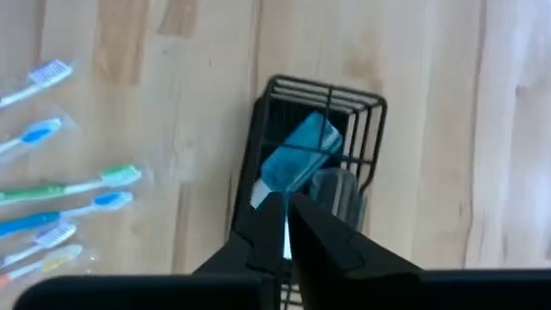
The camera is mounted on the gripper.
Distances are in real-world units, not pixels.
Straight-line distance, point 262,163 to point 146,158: 10.3 cm.
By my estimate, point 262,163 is 26.2 cm from the camera.
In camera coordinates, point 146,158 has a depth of 27.6 cm.
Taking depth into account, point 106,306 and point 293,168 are 21.9 cm apart.
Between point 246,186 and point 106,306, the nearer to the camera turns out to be point 106,306.
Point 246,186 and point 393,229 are 14.5 cm apart.
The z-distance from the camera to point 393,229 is 30.3 cm.
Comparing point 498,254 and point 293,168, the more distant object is point 498,254.
